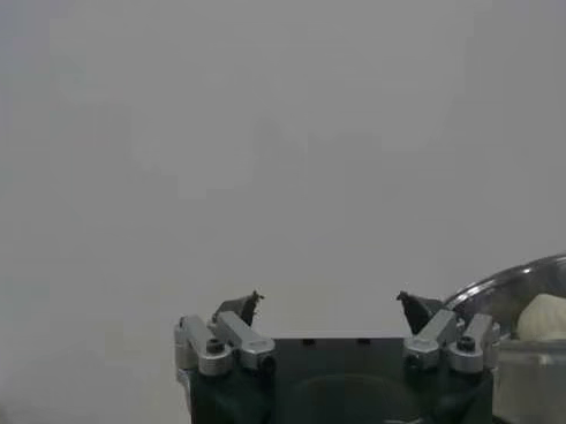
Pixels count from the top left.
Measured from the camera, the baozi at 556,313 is 0.376 m away.
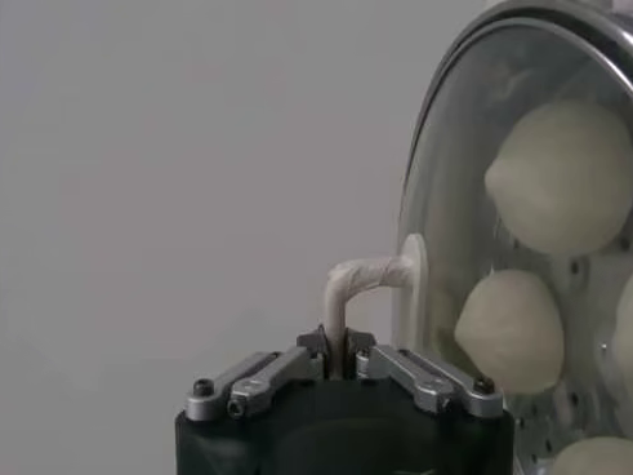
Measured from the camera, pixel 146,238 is 0.455 m away.
